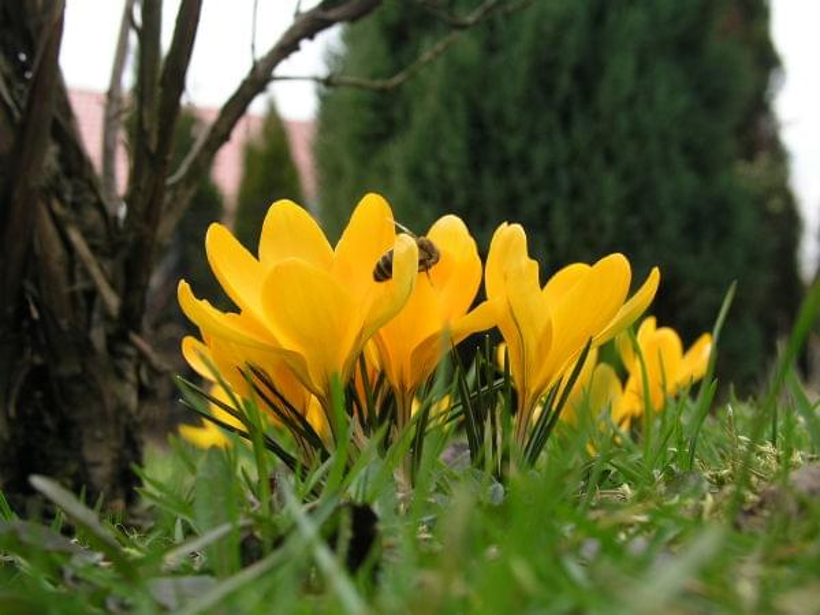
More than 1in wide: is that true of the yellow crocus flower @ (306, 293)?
Yes.
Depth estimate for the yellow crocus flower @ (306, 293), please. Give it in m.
0.396m.
